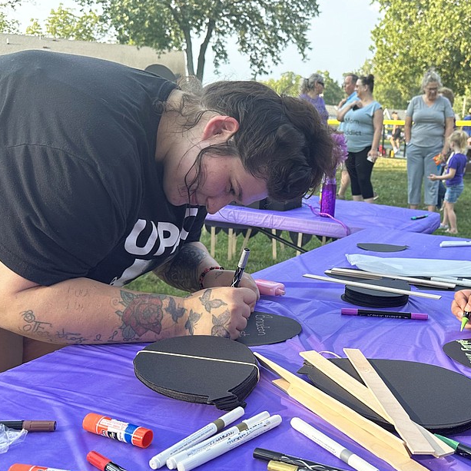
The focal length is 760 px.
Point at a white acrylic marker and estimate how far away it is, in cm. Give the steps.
Location: (227, 444)
Edge pixels: (177, 469), (281, 417)
Size in the image = √((281 − 177)² + (469 − 417)²) = 116 px
Physical size ≈ 10.4 cm
Depth = focal length × physical size / size in the image = 760 × 10.4 / 116 = 68.1 cm
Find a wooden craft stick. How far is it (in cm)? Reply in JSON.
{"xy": [354, 427], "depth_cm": 72.6}
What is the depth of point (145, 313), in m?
0.938
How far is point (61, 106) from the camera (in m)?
0.866
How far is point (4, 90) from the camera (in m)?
0.894
